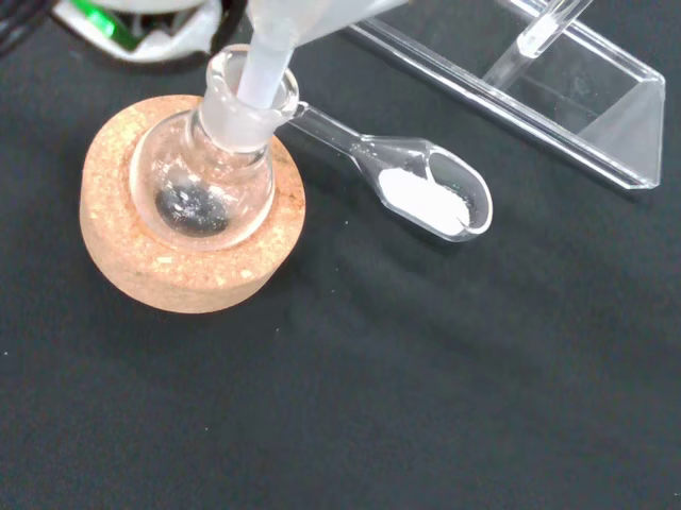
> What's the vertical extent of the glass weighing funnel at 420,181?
26 mm
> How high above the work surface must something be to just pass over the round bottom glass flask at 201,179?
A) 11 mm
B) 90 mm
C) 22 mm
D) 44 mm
B
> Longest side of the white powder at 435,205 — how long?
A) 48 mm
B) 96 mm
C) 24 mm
A
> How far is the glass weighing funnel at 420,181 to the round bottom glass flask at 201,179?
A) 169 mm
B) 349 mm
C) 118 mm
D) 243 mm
C
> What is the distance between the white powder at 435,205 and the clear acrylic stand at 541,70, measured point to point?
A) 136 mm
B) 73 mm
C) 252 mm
A
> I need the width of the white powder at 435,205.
19 mm
